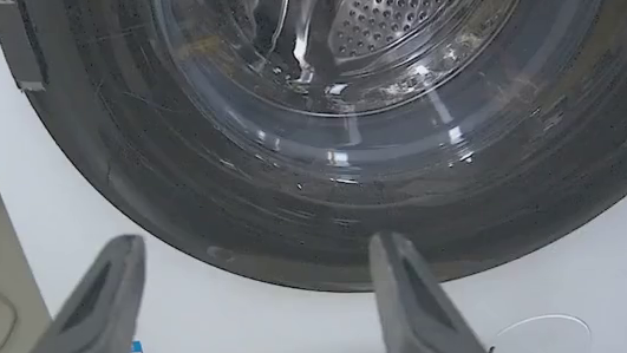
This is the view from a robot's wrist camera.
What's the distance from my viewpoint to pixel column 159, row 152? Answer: 42.4 centimetres
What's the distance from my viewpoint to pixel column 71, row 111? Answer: 39.1 centimetres
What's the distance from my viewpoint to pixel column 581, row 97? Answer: 42.5 centimetres
